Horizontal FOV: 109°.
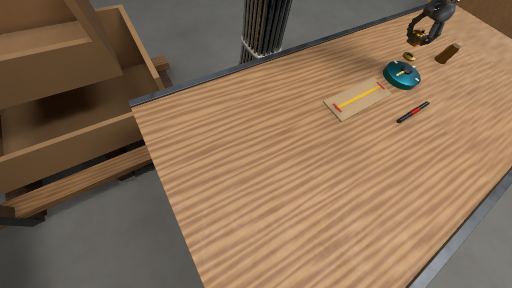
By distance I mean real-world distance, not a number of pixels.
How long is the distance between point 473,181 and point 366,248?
0.552 metres

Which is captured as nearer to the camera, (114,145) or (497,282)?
(114,145)

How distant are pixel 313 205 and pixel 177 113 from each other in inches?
23.03

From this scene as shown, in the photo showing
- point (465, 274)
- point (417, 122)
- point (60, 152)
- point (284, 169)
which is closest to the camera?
point (284, 169)

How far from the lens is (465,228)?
2.031 feet

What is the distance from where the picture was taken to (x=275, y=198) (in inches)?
23.71

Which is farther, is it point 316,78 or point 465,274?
point 465,274

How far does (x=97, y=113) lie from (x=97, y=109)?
1.39 inches

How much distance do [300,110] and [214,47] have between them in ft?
5.915

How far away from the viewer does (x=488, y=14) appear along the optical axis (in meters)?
2.190

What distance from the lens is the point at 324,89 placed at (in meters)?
0.850

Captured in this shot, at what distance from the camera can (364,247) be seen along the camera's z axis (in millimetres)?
566

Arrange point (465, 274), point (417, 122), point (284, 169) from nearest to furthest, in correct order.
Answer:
point (284, 169) < point (417, 122) < point (465, 274)

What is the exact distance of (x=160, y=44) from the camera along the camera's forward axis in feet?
6.783

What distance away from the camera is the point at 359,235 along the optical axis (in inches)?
22.85

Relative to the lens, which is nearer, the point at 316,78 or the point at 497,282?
the point at 316,78

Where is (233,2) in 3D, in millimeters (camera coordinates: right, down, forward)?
(-314, -1978, 2607)

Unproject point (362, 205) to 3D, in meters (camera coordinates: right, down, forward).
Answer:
(0.357, 0.206, 0.625)

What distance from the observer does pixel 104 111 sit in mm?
1307

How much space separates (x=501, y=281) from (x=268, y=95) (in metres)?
2.195

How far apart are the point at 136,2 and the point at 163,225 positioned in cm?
272.8

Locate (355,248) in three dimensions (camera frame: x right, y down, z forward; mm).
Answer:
(300, 315, 562)

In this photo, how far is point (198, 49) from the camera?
2.101 metres
